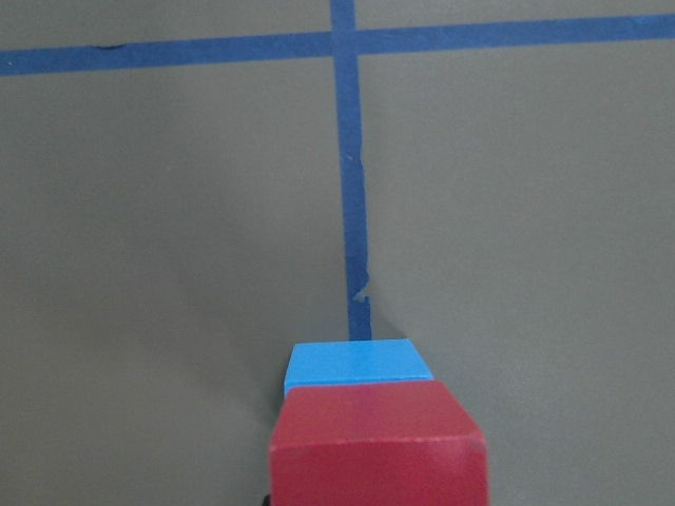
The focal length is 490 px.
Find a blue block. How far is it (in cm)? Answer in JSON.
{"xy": [343, 363], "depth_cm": 18.1}
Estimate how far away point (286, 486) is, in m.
0.111
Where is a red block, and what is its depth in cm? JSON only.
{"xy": [378, 443], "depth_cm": 11.3}
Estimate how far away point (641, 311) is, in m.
0.213
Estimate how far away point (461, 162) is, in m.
0.206
